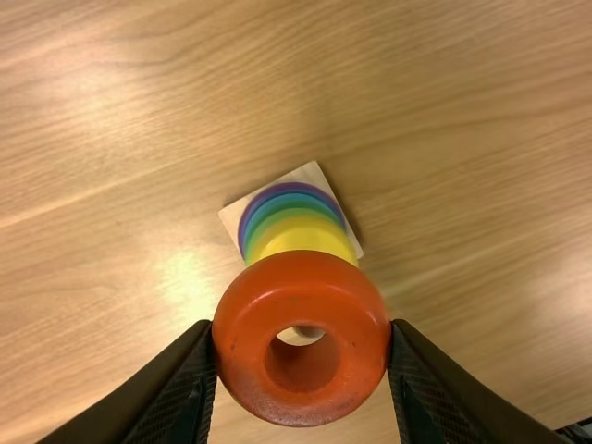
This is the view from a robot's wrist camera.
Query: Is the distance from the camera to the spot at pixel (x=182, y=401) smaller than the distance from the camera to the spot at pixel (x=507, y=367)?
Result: Yes.
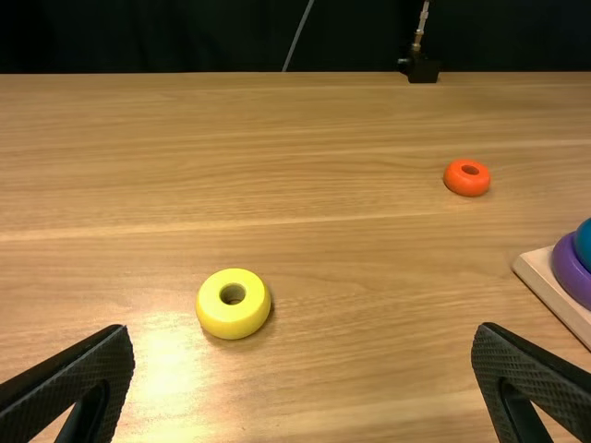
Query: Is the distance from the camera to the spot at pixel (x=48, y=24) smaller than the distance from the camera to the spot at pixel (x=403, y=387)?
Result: No.
